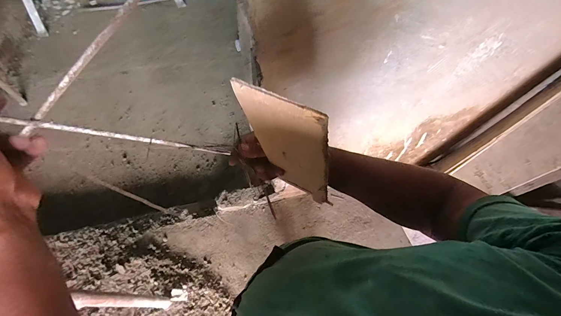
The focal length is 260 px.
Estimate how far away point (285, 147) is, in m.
0.344
